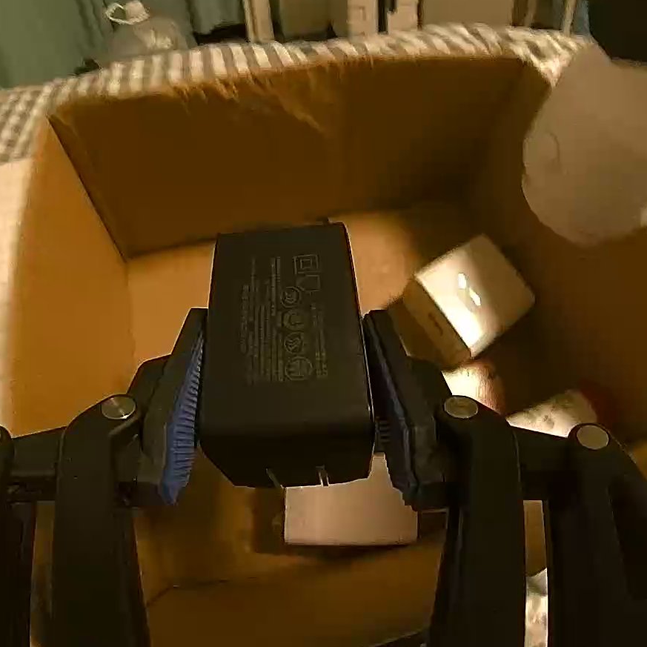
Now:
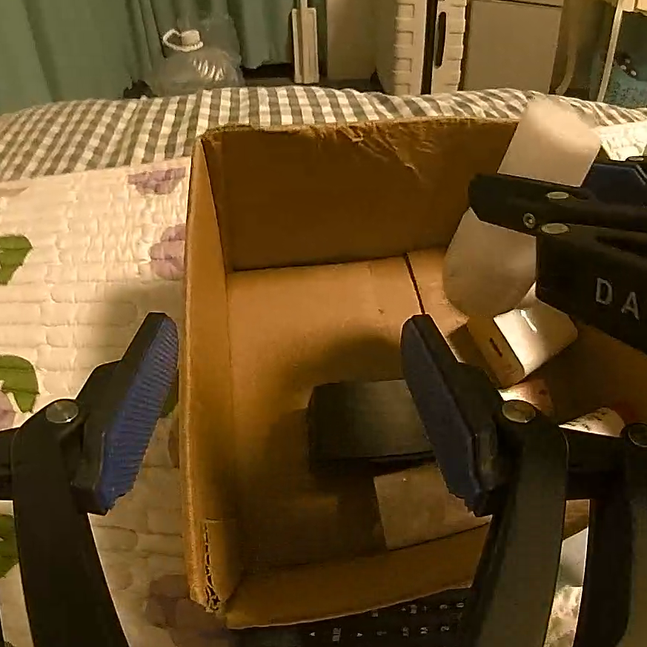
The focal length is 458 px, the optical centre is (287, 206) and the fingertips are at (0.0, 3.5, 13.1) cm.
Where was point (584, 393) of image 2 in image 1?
[551, 372]
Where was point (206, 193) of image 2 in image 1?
[62, 175]
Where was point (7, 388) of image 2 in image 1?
out of view
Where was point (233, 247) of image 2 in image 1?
[124, 229]
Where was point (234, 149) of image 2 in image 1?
[89, 122]
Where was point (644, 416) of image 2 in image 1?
[623, 399]
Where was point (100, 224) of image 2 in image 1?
[5, 222]
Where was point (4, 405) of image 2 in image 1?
out of view
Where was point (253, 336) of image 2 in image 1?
[158, 324]
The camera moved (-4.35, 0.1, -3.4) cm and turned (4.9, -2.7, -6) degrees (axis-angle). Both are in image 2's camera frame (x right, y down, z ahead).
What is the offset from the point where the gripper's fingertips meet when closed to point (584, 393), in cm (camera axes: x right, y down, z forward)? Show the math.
Same point in image 1: (551, 372)
Lens distortion: too large to triangulate
Depth ≈ 21.3 cm
Right of the camera ≈ 17.6 cm
Down from the camera ≈ 11.1 cm
Offset = (right, down, depth) - fingertips = (17.6, 11.1, 21.3) - (0.0, 3.5, 13.1) = (17.6, 7.6, 8.2) cm
Is that point where the fingertips would close? no
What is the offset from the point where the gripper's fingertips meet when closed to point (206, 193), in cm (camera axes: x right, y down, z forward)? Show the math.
Same point in image 1: (62, 175)
Lens distortion: too large to triangulate
Depth ≈ 19.7 cm
Right of the camera = (x - centre x) * depth / focal length = (206 - 287) * 19.7 / 458 = -3.5 cm
Down from the camera = (y - centre y) * depth / focal length = (193 - 206) * 19.7 / 458 = -0.6 cm
Offset = (right, down, depth) - fingertips = (-3.5, -0.6, 19.7) - (0.0, 3.5, 13.1) = (-3.5, -4.1, 6.6) cm
Is that point where the fingertips would close? no
